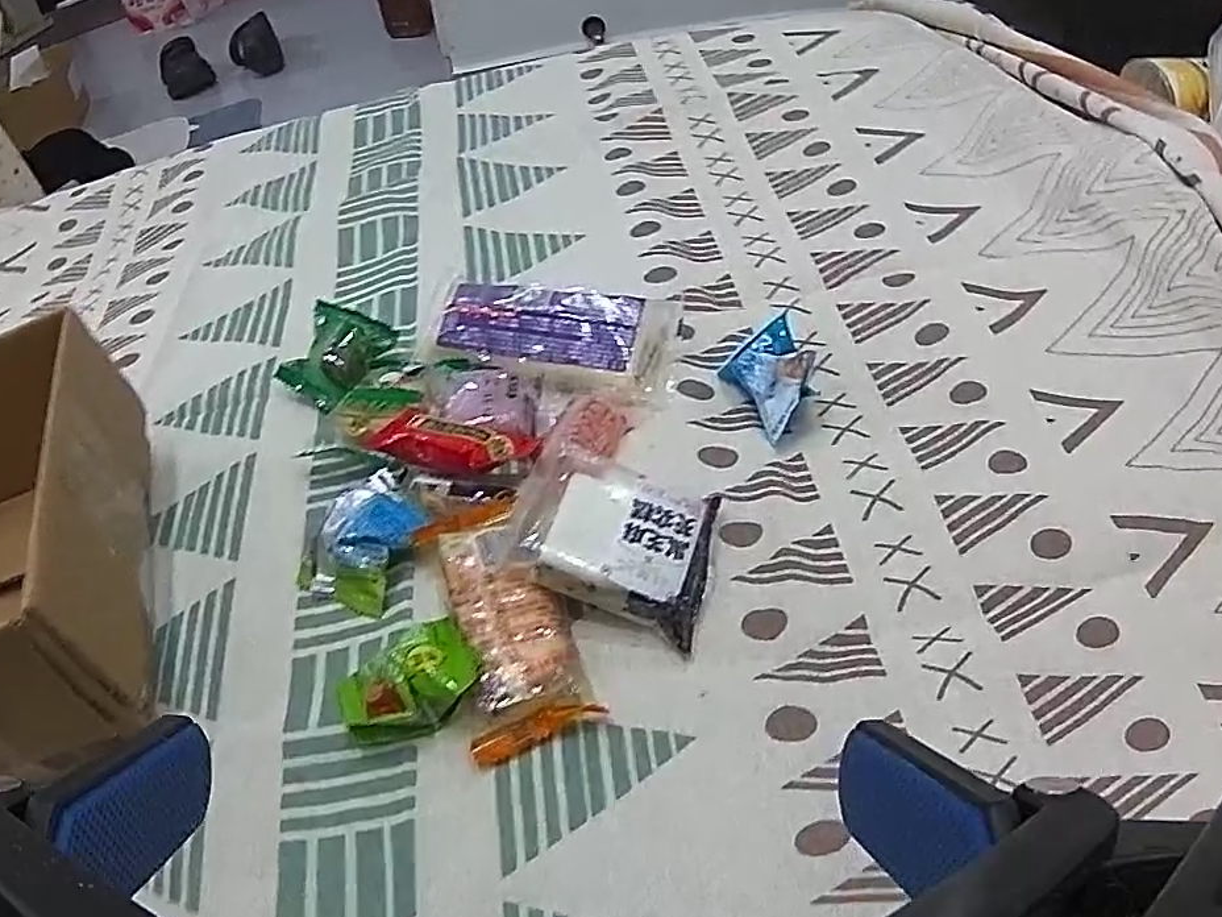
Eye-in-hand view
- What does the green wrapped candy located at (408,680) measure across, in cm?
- 3.6 cm
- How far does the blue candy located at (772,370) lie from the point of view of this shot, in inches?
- 16.5 in
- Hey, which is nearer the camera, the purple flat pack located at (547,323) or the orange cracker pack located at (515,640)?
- The orange cracker pack
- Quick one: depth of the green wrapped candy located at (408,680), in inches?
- 13.6 in
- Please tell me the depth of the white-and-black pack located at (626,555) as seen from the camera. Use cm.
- 35.9 cm
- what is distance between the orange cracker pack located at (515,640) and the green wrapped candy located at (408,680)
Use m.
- 0.041 m
